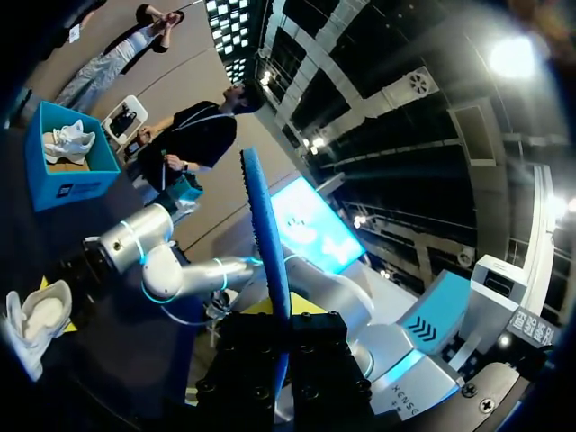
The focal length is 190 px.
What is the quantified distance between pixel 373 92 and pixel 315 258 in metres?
3.838

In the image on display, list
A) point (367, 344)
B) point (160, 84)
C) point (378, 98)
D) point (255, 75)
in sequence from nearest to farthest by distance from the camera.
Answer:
point (367, 344) → point (160, 84) → point (378, 98) → point (255, 75)

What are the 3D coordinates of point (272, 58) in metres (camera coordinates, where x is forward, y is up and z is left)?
(4.474, 5.236, 0.457)

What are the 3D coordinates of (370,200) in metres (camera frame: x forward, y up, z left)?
(5.737, 0.653, -2.716)

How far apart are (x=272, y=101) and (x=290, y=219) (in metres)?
6.230

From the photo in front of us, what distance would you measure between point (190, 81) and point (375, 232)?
6859 millimetres

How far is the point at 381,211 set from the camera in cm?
557.9

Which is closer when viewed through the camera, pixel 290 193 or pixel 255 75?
pixel 290 193

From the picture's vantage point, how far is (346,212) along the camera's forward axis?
7048 mm

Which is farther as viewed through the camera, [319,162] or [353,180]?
[319,162]

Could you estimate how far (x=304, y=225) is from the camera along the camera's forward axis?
1.840 m

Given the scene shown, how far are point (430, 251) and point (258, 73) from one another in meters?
8.221

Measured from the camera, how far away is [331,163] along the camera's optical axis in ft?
20.399

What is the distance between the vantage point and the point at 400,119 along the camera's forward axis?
3197 millimetres

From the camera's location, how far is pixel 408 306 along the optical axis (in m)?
2.228

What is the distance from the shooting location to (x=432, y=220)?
3.966 meters

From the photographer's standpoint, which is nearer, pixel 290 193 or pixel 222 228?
pixel 290 193

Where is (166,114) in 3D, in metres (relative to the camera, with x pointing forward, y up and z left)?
(1.804, 1.350, 1.526)

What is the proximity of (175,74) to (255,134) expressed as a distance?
135.8 cm

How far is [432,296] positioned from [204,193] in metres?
3.001

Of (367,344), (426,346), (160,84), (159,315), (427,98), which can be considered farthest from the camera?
(427,98)

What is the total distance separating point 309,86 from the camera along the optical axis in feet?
14.685

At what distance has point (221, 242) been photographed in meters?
2.166
